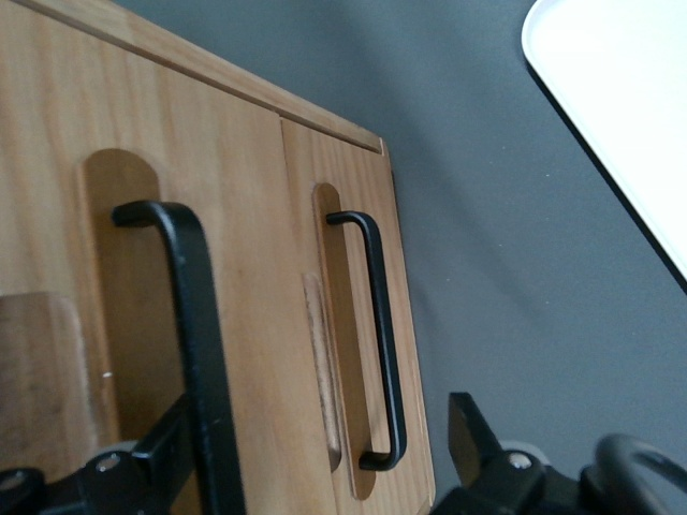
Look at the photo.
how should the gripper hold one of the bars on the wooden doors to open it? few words close around the middle, pull gently
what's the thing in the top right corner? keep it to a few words white flat panel or tray with rounded corner
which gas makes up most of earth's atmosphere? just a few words nitrogen
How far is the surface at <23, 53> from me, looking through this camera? 12.4 cm
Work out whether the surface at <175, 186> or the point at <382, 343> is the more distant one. the point at <382, 343>
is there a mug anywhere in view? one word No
